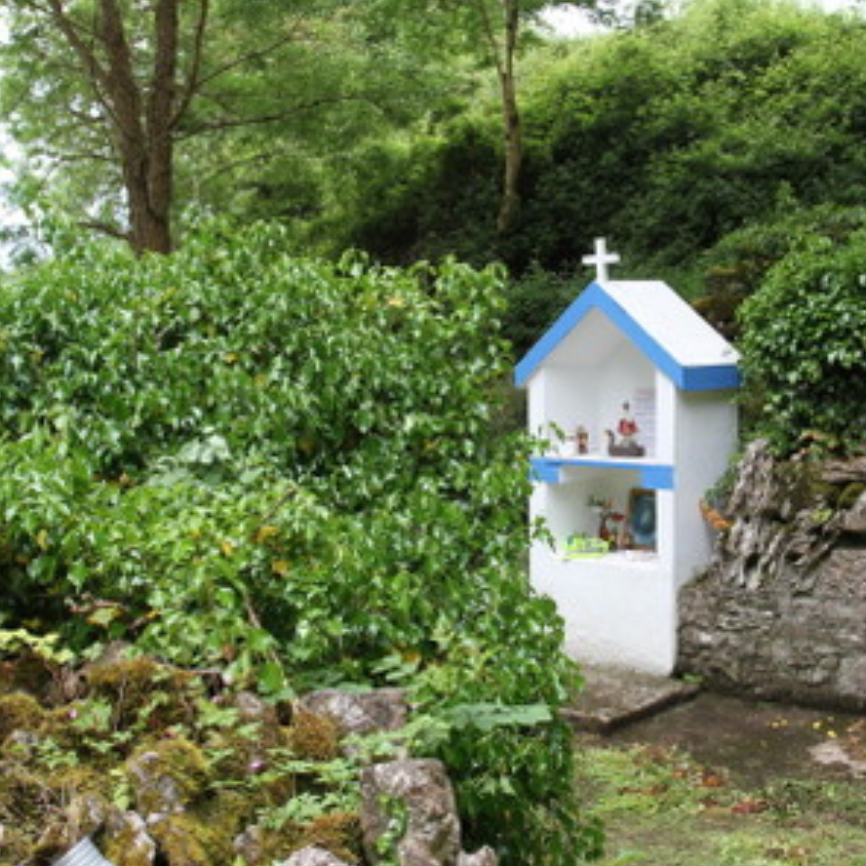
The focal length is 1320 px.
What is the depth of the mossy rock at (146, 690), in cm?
356.4
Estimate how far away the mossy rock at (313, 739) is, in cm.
331.8
